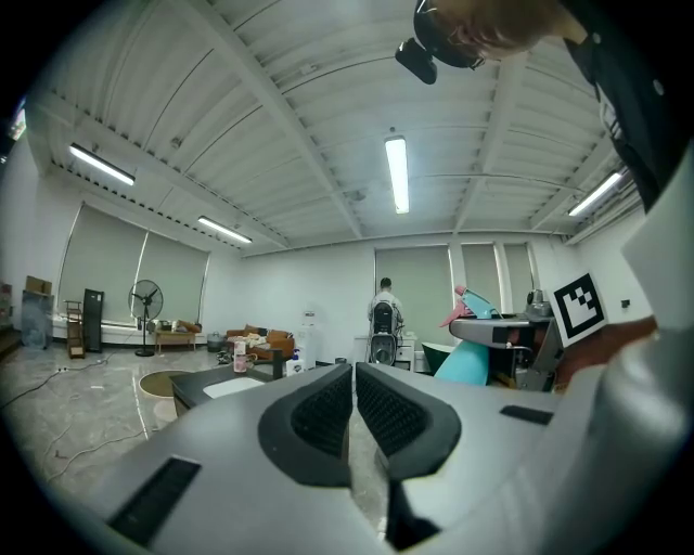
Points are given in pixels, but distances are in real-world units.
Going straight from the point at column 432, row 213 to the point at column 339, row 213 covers 1.64 meters.
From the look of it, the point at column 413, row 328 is 2.90 meters from the camera.
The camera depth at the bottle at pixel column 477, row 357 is 0.17 meters.
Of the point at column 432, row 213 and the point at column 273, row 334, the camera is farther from the point at column 273, row 334.
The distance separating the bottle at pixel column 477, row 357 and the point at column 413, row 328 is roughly 3.06 meters.
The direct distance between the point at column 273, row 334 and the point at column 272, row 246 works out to 2.24 meters.
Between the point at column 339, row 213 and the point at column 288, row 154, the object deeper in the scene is the point at column 339, row 213.
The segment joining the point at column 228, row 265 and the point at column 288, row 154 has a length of 3.89 meters.
